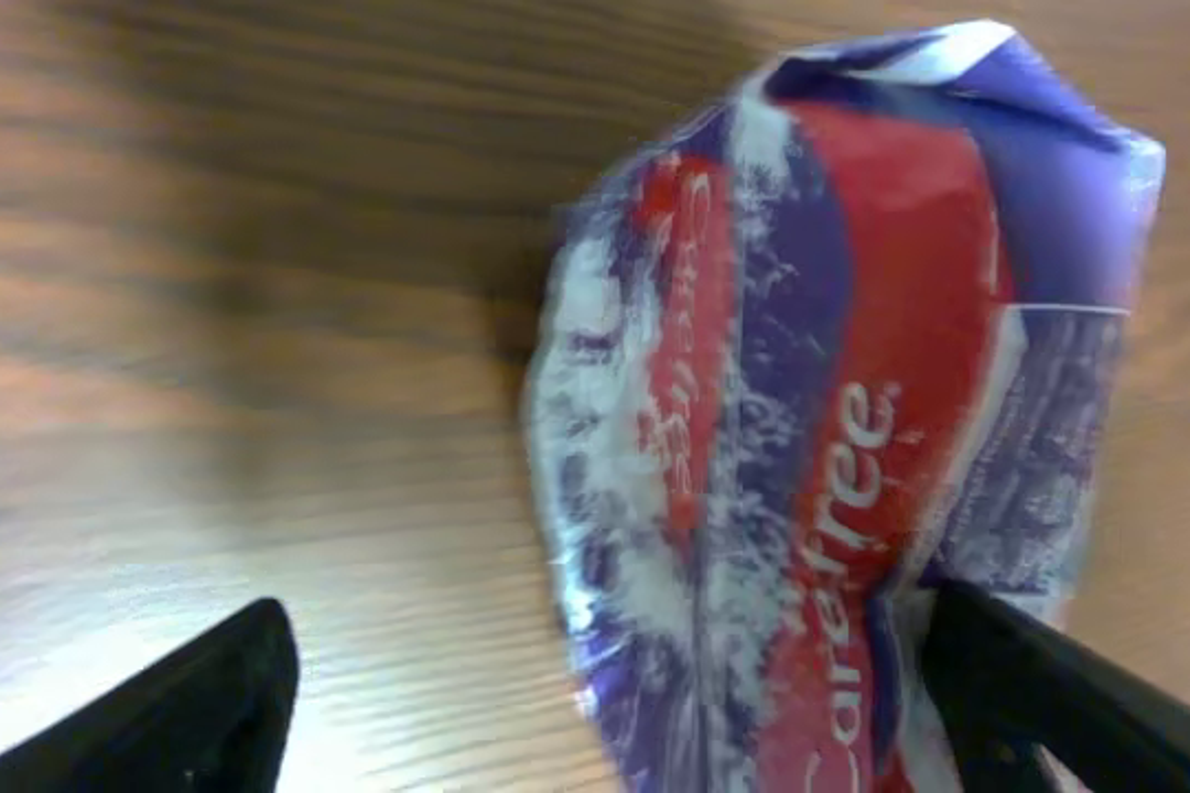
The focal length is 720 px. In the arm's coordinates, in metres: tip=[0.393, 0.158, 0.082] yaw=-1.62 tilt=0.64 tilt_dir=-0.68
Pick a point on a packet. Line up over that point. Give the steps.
Packet: pixel (957, 175)
Spot straight below the gripper: (448, 559)
Gap right in the image ≈ 0.040 m
Gap up in the image ≈ 0.063 m
Image right, in the arm's axes = (cos(yaw), sin(yaw)) = (cos(-1.62), sin(-1.62)) = (-0.049, -0.999)
Image up, in the arm's axes = (-sin(yaw), cos(yaw)) = (0.999, -0.049)
Move = gap right × image right + gap up × image up = 0.040 × (-0.049, -0.999) + 0.063 × (0.999, -0.049) = (0.061, -0.043) m
Target = tip + move = (0.393, 0.158) + (0.061, -0.043) = (0.454, 0.115) m
Length of the move = √(0.061² + (-0.043)²) = 0.075 m
Already lined up (within 0.02 m)? 0.075 ≥ 0.02, so no
